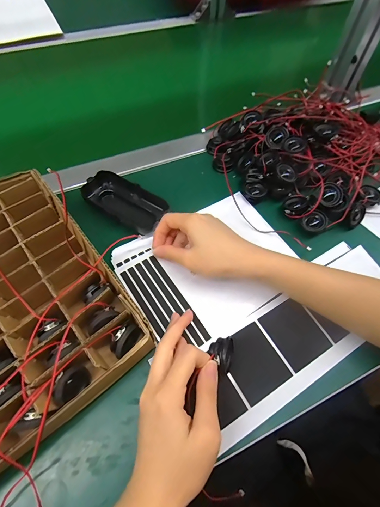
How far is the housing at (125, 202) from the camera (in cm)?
34.3
